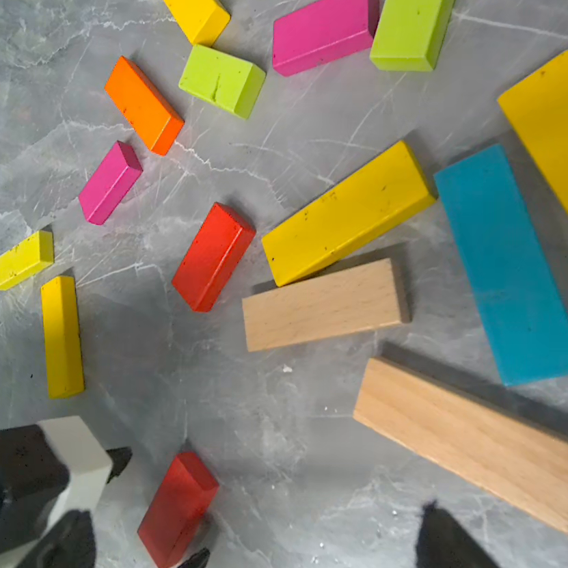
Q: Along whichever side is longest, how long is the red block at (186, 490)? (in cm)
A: Around 6.4 cm long.
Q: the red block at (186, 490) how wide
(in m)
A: 0.033 m wide.
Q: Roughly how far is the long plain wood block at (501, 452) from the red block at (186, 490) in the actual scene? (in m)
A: My estimate is 0.171 m.
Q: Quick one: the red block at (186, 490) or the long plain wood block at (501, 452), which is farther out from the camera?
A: The red block is more distant.
